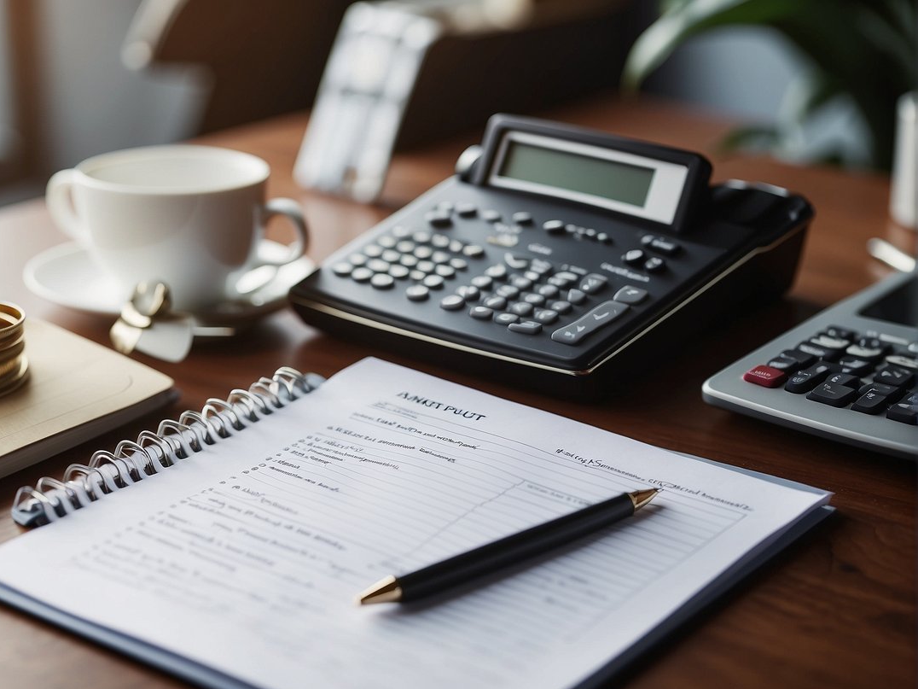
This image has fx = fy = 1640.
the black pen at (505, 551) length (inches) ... 4.7
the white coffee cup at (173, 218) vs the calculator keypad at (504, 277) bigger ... calculator keypad
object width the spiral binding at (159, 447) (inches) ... 0.6
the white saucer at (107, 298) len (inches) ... 5.8
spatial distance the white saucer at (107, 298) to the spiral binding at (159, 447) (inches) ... 6.5
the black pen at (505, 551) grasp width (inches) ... 0.4
